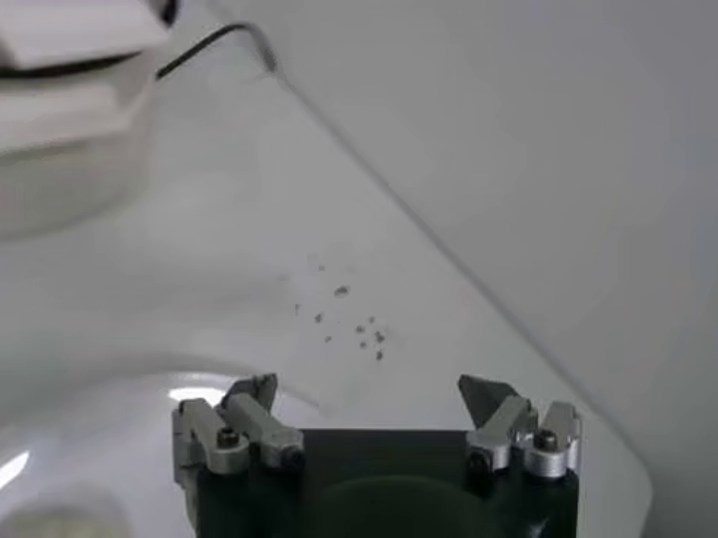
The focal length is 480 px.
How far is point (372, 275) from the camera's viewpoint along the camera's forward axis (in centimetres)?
44.6

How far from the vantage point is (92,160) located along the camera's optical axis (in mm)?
386

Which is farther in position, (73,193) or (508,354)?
(508,354)

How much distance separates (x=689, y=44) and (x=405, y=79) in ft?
0.793

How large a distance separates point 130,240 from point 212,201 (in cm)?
8.0

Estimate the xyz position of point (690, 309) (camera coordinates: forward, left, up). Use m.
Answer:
(0.418, -0.287, -0.035)

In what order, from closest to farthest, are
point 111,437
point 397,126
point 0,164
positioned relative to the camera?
1. point 111,437
2. point 0,164
3. point 397,126

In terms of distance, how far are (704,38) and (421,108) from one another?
23.7 centimetres

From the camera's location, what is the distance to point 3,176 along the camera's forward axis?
0.349 m

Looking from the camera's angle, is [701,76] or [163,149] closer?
[701,76]

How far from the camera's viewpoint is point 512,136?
454mm

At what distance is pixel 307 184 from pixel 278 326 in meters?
0.159

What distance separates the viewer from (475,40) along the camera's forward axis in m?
0.437

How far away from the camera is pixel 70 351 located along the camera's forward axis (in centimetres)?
30.8

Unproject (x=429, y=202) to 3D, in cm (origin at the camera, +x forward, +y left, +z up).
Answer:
(53.0, -7.7, 7.3)

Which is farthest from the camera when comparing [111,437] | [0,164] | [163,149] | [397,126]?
[397,126]

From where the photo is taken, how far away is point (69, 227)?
350mm

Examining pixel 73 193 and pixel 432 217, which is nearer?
pixel 73 193

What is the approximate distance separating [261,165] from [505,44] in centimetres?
24.6

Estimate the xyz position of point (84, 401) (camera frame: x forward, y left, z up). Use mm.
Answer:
(282, 166, -80)

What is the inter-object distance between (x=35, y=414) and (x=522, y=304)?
43.1 centimetres

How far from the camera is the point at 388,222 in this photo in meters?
0.490

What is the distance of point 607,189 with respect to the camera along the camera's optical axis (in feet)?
1.393
